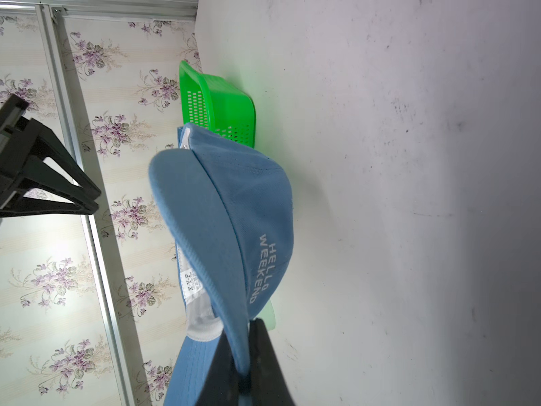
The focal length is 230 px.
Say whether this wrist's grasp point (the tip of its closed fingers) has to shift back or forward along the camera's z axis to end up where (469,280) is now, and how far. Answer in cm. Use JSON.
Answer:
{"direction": "forward", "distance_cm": 7.9}

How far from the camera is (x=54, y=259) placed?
542 mm

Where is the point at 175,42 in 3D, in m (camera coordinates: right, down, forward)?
(-0.302, -0.477, 0.686)

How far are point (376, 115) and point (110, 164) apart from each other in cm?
67.9

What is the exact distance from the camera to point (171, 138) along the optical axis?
2.214 ft

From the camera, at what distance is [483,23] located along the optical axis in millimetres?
140

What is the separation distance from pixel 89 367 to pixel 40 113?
64.9 centimetres

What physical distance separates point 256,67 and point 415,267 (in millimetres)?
342

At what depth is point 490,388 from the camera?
17.8 centimetres

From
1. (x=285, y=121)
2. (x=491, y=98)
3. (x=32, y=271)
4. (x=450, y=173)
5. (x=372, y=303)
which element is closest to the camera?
(x=491, y=98)

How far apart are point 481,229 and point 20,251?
0.851 meters

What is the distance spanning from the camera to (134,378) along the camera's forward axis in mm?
610

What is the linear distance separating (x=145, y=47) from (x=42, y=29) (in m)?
0.245

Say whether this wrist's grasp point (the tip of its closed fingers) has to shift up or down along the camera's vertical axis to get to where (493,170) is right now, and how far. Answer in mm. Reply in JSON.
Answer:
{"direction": "up", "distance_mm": 68}

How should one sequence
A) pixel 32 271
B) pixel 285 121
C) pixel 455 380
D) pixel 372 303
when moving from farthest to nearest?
pixel 32 271 → pixel 285 121 → pixel 372 303 → pixel 455 380

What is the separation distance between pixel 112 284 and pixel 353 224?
0.659m

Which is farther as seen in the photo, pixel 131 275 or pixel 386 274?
pixel 131 275

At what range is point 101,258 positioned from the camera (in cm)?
54.6

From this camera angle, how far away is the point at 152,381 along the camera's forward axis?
0.630m

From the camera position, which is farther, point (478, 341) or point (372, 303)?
point (372, 303)

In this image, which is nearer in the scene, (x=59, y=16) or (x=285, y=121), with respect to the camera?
(x=285, y=121)

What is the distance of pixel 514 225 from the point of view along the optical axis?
14.8 cm

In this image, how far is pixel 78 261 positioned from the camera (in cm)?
56.5

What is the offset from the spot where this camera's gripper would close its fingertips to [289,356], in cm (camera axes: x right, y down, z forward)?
(4.9, 25.9, 40.6)

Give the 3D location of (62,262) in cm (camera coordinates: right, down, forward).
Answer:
(-55.3, 14.8, 54.8)

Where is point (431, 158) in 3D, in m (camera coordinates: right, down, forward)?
(0.115, -0.030, 0.178)

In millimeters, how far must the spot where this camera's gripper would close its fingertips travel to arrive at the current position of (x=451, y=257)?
164
